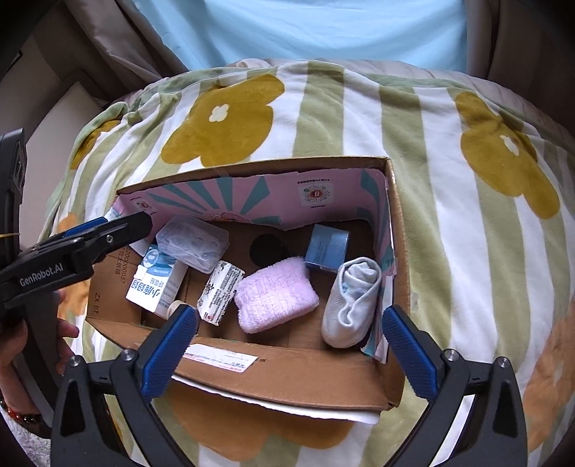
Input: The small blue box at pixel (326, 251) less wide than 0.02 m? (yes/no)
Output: no
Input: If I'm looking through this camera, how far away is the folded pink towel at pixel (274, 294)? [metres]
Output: Its depth is about 0.192 m.
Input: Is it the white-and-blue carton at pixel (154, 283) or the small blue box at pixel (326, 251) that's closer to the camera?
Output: The closer one is the small blue box.
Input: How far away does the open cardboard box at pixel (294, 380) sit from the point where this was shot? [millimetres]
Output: The camera is 124 mm from the open cardboard box at pixel (294, 380).
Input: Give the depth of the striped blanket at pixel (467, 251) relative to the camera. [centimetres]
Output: Estimated at 18.9 cm.
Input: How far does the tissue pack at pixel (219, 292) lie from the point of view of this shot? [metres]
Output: 0.202 m, roughly.
